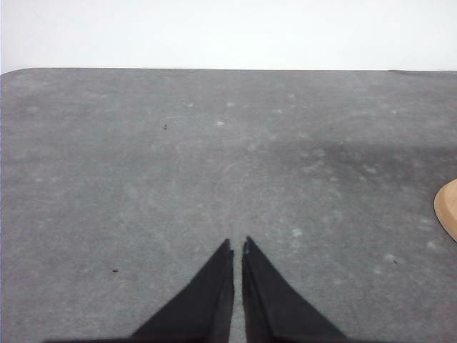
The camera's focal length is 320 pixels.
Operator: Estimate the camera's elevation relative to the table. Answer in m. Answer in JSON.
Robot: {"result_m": 0.206}
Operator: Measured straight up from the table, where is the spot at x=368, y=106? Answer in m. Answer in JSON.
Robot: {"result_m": 0.000}
